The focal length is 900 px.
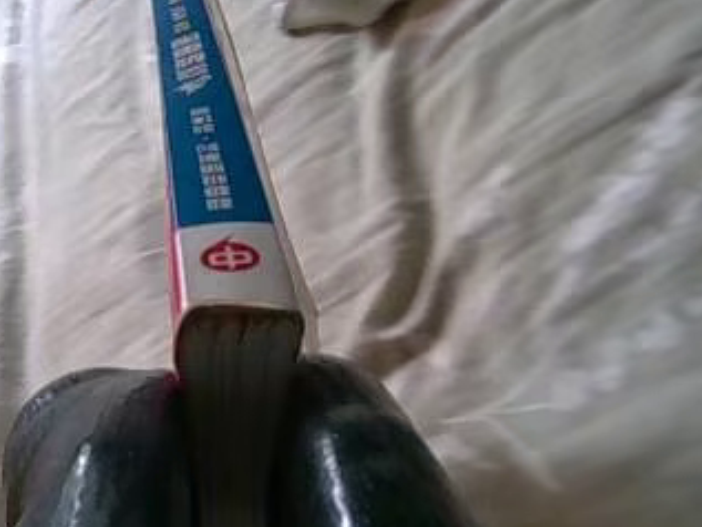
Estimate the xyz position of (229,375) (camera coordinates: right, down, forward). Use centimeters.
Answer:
(-1.2, 1.1, 8.5)

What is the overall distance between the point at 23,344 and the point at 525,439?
38.3cm

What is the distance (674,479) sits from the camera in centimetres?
26.8

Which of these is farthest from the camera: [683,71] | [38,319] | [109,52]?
[109,52]

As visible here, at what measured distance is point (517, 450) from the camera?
0.999 feet

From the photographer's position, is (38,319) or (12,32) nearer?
(38,319)

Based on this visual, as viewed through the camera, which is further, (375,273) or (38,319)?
(38,319)

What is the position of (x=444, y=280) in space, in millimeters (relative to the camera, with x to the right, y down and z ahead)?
(35, 7, 363)

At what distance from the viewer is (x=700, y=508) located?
26.0 centimetres

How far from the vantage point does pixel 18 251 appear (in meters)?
0.631

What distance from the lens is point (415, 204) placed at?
15.45 inches

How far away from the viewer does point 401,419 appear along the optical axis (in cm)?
7.9

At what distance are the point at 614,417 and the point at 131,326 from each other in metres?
0.294

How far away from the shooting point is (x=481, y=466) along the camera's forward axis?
1.019 ft

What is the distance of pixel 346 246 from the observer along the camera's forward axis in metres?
0.407

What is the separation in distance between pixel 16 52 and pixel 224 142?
0.770 metres

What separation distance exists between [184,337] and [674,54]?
299mm

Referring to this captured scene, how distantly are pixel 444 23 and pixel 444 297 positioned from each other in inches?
5.75

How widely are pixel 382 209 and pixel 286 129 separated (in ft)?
0.324

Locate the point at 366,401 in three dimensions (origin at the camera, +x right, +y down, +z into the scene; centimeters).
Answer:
(0.1, 1.3, 8.0)

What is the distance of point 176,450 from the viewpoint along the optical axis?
0.071 metres

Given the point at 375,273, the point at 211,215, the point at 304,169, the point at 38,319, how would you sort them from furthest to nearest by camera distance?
the point at 38,319, the point at 304,169, the point at 375,273, the point at 211,215

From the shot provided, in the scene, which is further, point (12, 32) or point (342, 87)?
point (12, 32)
